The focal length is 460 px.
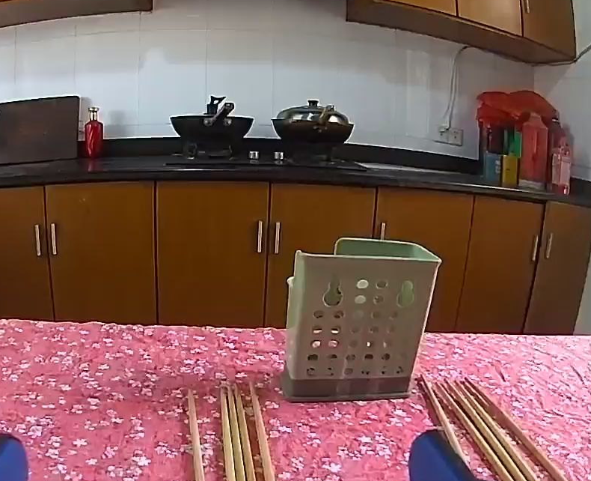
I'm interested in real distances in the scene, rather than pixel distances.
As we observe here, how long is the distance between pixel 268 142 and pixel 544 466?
179.0 cm

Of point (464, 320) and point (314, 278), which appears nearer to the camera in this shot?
point (314, 278)

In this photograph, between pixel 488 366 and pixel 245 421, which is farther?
pixel 488 366

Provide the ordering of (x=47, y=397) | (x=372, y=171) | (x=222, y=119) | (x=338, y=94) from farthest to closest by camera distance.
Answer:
(x=338, y=94), (x=372, y=171), (x=222, y=119), (x=47, y=397)

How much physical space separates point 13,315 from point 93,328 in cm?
120.3

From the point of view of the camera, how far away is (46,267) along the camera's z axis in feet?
4.68

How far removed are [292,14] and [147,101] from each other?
30.57 inches

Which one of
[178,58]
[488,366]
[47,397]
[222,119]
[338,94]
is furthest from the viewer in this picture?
[338,94]

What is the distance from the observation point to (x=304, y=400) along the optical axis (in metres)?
0.41

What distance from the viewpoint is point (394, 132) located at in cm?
217.2

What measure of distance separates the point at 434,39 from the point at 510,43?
1.288ft

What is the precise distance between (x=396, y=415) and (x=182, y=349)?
245mm

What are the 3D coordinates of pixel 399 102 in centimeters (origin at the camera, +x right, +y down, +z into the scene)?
(51.6, -67.8, 214.7)

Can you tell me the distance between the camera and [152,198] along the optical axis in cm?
146.0

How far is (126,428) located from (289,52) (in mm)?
1956

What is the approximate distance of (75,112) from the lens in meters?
1.81

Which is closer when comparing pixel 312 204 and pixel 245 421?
pixel 245 421

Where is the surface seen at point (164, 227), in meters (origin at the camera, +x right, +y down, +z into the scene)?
(-0.430, -0.049, 1.489)

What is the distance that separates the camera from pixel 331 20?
6.592 feet

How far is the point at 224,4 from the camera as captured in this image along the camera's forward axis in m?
1.90

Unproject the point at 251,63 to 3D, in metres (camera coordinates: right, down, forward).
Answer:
(-0.173, -0.807, 1.978)

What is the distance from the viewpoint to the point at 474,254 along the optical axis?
1.75m

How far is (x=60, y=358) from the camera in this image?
1.447 feet
